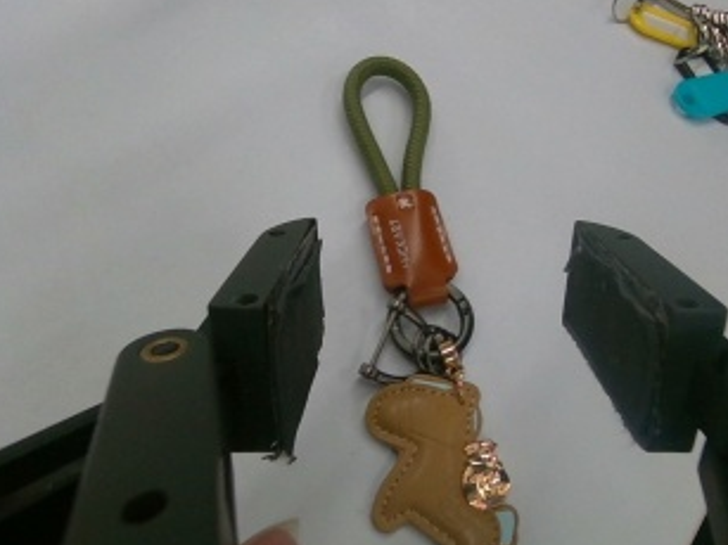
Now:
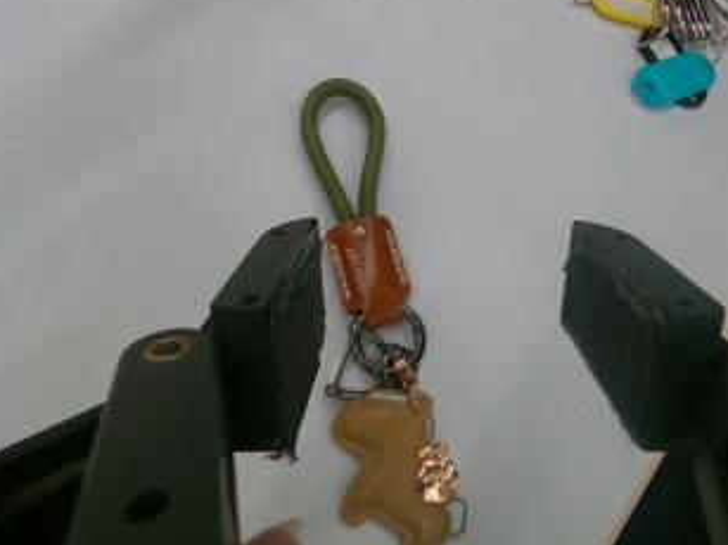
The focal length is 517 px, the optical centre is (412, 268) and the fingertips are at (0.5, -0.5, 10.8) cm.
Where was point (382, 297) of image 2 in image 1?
[426, 275]
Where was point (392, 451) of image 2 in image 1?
[434, 445]
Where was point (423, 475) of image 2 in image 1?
[469, 475]
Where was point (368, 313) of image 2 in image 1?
[411, 291]
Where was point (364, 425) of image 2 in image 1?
[402, 413]
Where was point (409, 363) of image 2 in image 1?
[454, 348]
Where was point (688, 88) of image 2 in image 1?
[727, 105]
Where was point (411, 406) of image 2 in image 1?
[457, 395]
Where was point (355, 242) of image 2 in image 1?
[399, 215]
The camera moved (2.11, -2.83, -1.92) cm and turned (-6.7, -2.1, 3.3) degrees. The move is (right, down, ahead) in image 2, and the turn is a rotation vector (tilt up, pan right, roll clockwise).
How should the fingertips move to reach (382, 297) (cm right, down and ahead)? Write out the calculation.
Same point in image 1: (426, 275)
Lens distortion: small
Corrected for the turn = (426, 275) rotated by (6.7, 2.1, -3.3) degrees = (444, 213)
Disparity in y = 213 − 297 = -84 px
Pixels from centre = 213 − 268 = -55 px
Depth = (focal length × move down − pixels from centre × move ahead) / disparity = (517 × (-2.83) − (-55) × (-1.92)) / (-84) = (-1463.11 − 105.6) / (-84) = -1568.71 / (-84) = 18.7 cm
Right of the camera = (x − centre x) × depth / focal length = (382 − 412) × 18.7 / 517 = -1.1 cm
Down from the camera = (y − centre y) × depth / focal length = (297 − 268) × 18.7 / 517 = 1.0 cm
Offset = (right, down, depth) − fingertips = (-1.1, 1.0, 18.7) − (0.5, -0.5, 10.8) = (-1.6, 1.5, 7.9) cm
Between the fingers? no
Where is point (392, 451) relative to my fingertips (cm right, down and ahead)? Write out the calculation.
Same point in image 1: (434, 445)
Lens distortion: small
Corrected for the turn = (434, 445) rotated by (6.7, 2.1, -3.3) degrees = (460, 378)
Disparity in y = 378 − 451 = -73 px
Pixels from centre = 378 − 268 = 110 px
Depth = (focal length × move down − pixels from centre × move ahead) / disparity = (517 × (-2.83) − 110 × (-1.92)) / (-73) = (-1463.11 − (-211.2)) / (-73) = -1251.91 / (-73) = 17.1 cm
Right of the camera = (x − centre x) × depth / focal length = (392 − 412) × 17.1 / 517 = -0.7 cm
Down from the camera = (y − centre y) × depth / focal length = (451 − 268) × 17.1 / 517 = 6.1 cm
Offset = (right, down, depth) − fingertips = (-0.7, 6.1, 17.1) − (0.5, -0.5, 10.8) = (-1.2, 6.6, 6.3) cm
Between the fingers? no
